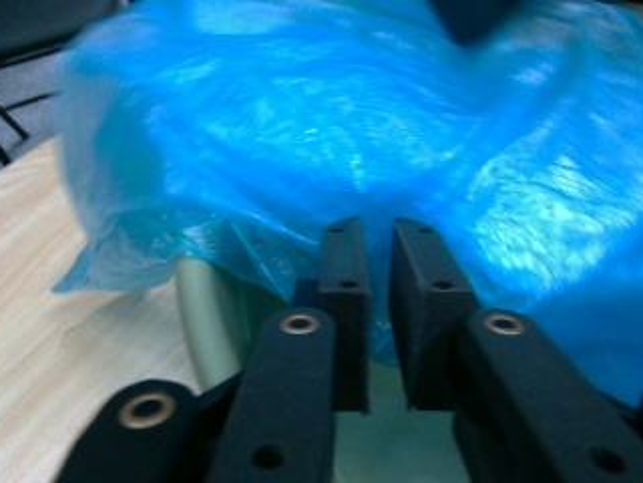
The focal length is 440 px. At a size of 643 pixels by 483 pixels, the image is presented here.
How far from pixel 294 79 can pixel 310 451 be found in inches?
5.04

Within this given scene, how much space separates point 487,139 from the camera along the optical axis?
0.13 m

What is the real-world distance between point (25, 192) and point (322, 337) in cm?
41.8

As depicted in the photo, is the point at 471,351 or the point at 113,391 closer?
the point at 471,351

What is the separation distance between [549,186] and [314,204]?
68 mm

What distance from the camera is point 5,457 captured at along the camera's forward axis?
261 millimetres

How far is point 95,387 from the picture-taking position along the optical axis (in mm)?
284

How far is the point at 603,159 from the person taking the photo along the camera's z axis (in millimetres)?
127

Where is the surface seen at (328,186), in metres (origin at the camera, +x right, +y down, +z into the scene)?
(0.002, -0.015, 0.120)

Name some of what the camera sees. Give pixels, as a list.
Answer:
- bin wall (201, 310)

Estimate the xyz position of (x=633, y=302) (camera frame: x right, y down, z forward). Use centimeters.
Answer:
(7.7, 1.5, 10.4)

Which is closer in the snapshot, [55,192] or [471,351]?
[471,351]

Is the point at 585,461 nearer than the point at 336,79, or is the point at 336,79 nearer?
the point at 585,461

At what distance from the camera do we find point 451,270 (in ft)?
0.26

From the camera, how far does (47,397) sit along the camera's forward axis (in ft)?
0.92

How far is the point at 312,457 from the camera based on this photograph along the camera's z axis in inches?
1.85

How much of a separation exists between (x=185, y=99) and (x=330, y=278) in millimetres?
86

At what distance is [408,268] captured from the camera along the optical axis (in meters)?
0.08
